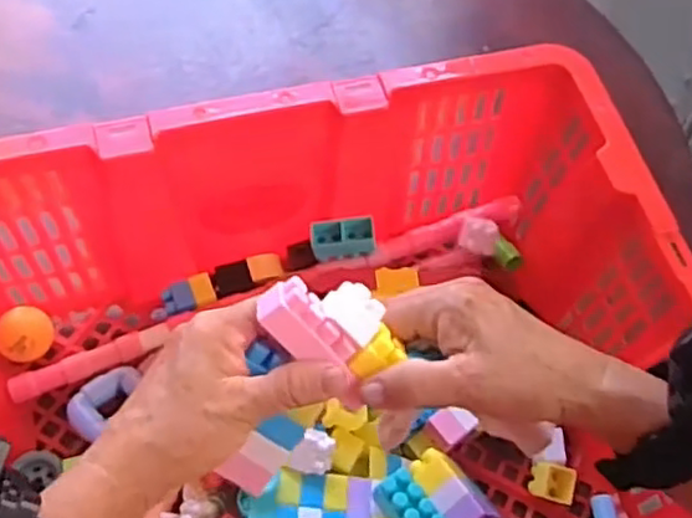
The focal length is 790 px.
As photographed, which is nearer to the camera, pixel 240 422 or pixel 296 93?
pixel 240 422

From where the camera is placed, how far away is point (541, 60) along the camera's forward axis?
1.754 ft

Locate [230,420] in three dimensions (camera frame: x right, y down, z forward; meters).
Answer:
(-0.051, 0.072, 0.353)

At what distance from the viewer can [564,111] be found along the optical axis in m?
0.549

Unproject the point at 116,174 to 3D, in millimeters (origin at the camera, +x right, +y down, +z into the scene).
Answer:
(-140, -51, 487)

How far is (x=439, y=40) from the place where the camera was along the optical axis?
0.776 meters

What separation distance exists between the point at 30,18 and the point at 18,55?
1.75 inches

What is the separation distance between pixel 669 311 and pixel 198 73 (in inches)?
18.22

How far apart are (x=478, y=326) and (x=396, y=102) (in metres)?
0.205

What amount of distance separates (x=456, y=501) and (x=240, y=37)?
48.5cm

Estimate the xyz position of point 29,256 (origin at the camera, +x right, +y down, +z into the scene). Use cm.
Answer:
(-21.3, -0.2, 53.8)

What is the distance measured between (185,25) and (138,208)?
31.1 centimetres

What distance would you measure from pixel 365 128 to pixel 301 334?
204mm

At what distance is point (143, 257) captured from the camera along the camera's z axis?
55.8 cm

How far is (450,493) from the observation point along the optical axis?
1.569ft

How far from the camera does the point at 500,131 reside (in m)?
0.579

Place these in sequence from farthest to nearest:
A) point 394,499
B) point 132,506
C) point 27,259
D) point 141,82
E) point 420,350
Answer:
point 141,82 > point 27,259 > point 394,499 > point 420,350 > point 132,506

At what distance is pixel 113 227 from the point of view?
0.521 metres

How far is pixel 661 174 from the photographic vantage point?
2.314ft

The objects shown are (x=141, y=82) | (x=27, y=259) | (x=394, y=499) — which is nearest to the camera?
(x=394, y=499)

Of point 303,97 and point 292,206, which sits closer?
point 303,97

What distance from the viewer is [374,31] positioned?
0.783m

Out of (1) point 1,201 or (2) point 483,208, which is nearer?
(1) point 1,201
